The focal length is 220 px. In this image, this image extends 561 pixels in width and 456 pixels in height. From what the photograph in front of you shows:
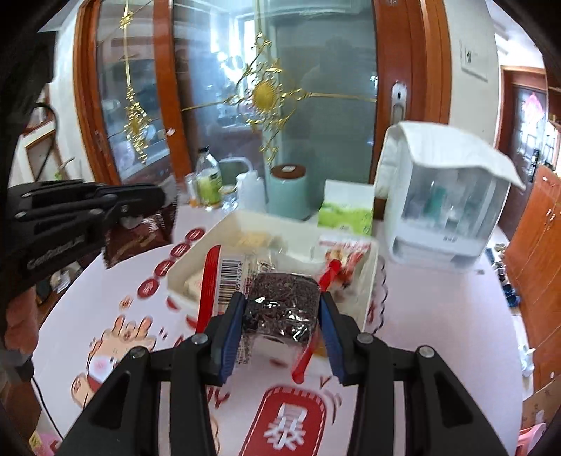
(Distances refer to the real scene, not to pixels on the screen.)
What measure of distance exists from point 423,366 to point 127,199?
18.0 cm

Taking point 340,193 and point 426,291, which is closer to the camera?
point 426,291

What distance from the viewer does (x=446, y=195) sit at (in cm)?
31.0

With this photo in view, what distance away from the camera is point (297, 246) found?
1.465 ft

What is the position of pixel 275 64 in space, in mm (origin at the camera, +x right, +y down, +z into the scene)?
(-16, -455, 413)

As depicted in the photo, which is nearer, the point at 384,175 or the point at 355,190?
the point at 384,175

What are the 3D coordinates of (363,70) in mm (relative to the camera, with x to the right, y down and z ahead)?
(198, -409, 364)

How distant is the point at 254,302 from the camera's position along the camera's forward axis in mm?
113

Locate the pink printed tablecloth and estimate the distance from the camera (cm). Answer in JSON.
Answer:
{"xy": [438, 315], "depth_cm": 31.5}

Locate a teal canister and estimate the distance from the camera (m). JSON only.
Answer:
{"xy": [289, 191], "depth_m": 0.509}

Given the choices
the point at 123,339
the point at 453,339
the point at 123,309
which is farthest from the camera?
the point at 123,309

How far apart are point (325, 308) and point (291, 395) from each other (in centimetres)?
23.5

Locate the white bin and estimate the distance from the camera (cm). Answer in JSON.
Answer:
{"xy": [195, 262], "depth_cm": 38.3}

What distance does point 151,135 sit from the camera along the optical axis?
2.322ft

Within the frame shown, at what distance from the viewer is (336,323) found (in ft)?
0.287

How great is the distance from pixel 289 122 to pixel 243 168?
0.675ft

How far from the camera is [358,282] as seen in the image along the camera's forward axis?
1.194 feet

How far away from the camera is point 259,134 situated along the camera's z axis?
1.828 feet

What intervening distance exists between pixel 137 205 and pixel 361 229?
0.443m

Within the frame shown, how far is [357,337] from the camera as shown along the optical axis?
0.253ft
